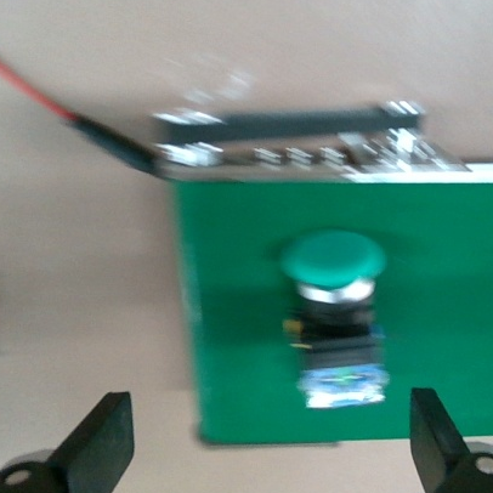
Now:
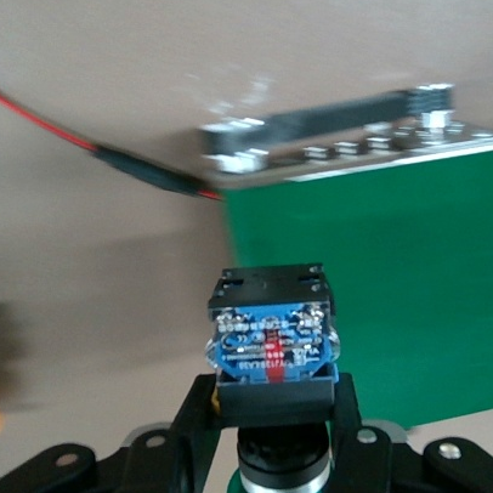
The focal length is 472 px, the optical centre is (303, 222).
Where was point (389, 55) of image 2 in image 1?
[372, 67]
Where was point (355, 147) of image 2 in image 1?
[309, 158]
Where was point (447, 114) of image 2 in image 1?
[415, 136]
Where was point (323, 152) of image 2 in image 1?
[277, 157]
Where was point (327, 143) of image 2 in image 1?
[282, 148]
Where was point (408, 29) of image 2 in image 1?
[395, 45]
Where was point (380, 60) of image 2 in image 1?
[363, 71]
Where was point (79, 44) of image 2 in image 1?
[69, 16]
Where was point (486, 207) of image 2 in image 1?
[433, 235]
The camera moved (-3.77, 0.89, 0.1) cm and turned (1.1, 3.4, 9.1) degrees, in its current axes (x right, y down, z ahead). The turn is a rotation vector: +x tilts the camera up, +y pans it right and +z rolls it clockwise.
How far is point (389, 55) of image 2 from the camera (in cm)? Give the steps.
Same point in image 1: (372, 67)
Lens distortion: small
Corrected for the turn = (372, 67) rotated by (-1.1, -3.4, -9.1) degrees = (319, 71)
Shift in x = 319 - 389 = -70 px
Pixels from centre = 319 - 303 = 16 px
Depth = (focal length * move right - pixels from centre * move ahead) / shift = (472 * (-3.77) - 16 * 0.1) / (-70) = (-1779.44 - 1.6) / (-70) = -1781.04 / (-70) = 25.4 cm
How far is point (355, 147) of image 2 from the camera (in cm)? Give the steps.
Same point in image 1: (309, 158)
Lens distortion: small
Corrected for the turn = (309, 158) rotated by (-1.1, -3.4, -9.1) degrees = (272, 169)
Shift in x = 272 - 355 = -83 px
Pixels from centre = 272 - 303 = -31 px
Depth = (focal length * move right - pixels from centre * move ahead) / shift = (472 * (-3.77) - (-31) * 0.1) / (-83) = (-1779.44 - (-3.1)) / (-83) = -1776.34 / (-83) = 21.4 cm
